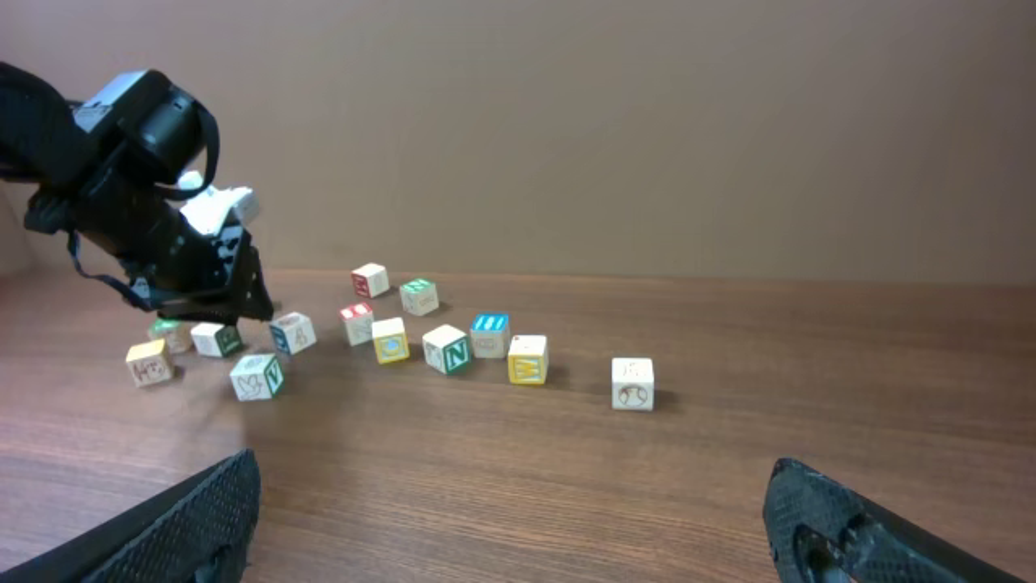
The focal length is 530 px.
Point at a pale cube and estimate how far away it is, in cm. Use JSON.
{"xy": [632, 370], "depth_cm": 39.8}
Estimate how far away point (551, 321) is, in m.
0.544
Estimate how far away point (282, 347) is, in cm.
52.9
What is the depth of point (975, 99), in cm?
47.7
